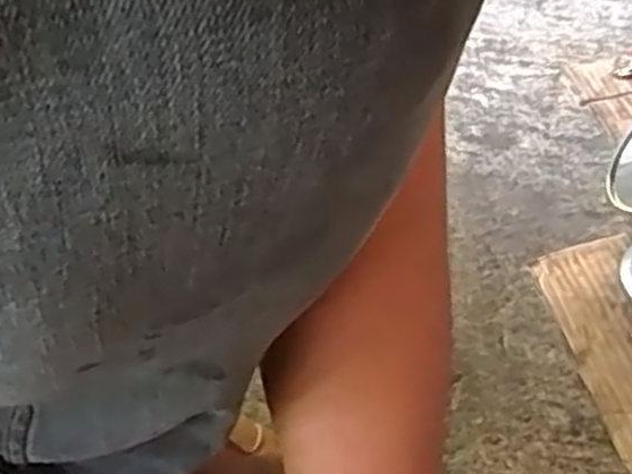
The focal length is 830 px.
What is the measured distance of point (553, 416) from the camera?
1.635ft

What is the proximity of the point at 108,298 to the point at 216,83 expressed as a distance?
64 millimetres

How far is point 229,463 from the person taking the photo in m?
0.43

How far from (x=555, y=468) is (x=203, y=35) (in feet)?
1.41

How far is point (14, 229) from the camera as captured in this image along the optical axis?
13.8cm

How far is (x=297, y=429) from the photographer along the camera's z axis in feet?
1.03

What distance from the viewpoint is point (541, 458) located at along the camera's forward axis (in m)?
0.48

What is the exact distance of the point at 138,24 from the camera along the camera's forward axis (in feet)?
0.34

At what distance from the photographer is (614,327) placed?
1.744 feet

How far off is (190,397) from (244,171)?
141 millimetres

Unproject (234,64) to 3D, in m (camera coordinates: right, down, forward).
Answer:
(-0.010, -0.022, 0.111)

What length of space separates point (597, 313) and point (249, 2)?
0.49 meters

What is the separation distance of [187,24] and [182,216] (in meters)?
0.04

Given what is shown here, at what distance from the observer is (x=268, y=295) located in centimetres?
20.1

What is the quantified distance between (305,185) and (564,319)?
439 millimetres

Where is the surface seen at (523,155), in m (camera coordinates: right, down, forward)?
(0.169, -0.065, 0.658)

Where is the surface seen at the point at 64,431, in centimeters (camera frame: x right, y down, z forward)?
(-8.8, 7.0, 30.4)

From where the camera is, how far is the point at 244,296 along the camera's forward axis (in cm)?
19.3
